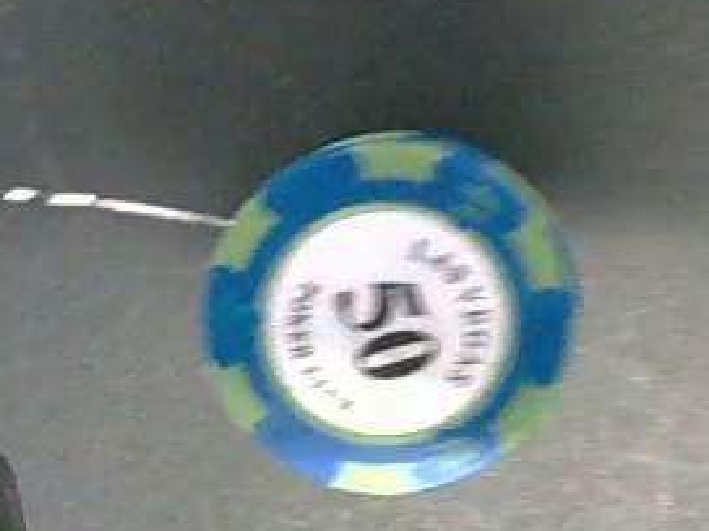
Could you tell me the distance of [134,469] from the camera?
152 mm

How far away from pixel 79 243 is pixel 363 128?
42mm

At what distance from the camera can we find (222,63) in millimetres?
135

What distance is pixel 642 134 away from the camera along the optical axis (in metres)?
0.13

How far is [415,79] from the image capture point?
0.440 ft

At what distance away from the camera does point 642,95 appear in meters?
0.13

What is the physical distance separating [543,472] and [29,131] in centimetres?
8.6

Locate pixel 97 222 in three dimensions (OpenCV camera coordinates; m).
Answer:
(-0.034, -0.006, 0.142)

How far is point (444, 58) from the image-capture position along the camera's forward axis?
0.437ft

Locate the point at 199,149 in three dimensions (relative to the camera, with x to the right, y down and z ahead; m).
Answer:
(-0.021, -0.016, 0.138)

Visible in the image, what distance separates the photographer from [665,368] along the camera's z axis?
143mm

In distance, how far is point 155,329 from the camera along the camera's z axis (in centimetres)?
14.6

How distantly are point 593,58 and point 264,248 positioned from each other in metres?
0.05

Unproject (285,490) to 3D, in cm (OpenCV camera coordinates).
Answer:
(-1.0, 3.2, 15.2)

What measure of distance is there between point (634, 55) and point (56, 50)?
7.6 cm

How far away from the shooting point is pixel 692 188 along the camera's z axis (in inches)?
5.36
